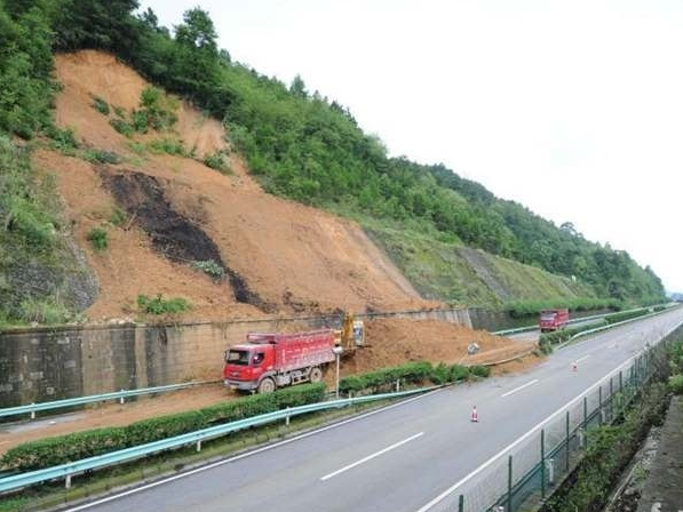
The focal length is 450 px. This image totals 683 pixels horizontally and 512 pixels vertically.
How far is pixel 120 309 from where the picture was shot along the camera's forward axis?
2019 centimetres

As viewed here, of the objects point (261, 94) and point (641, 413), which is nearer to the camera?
point (641, 413)

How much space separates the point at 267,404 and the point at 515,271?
5287 cm

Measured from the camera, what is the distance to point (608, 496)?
8.28m

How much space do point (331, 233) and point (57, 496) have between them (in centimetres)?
2975

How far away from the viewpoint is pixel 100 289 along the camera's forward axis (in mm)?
21034

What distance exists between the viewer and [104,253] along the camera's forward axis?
2347cm

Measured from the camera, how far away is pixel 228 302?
24.2m

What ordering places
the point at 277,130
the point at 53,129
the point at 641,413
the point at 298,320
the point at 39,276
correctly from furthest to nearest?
the point at 277,130
the point at 53,129
the point at 298,320
the point at 39,276
the point at 641,413

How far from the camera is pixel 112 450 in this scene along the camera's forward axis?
1156 centimetres

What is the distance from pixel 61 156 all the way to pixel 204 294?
1273cm

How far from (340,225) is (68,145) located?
2031 cm

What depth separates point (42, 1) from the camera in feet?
125

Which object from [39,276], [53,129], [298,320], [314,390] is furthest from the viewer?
[53,129]

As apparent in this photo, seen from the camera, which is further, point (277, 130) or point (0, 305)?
point (277, 130)

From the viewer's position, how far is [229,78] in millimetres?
51127

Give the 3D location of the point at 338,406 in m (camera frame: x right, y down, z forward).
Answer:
(-0.09, 5.80, 16.89)

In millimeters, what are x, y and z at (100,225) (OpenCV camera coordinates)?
(-12676, -1532, 24912)

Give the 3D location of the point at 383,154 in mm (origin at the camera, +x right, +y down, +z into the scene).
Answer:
(6185, -14124, 63283)

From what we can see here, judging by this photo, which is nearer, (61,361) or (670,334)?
(61,361)

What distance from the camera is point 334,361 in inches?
878

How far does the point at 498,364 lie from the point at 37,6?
139 feet

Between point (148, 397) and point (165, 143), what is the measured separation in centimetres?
2489
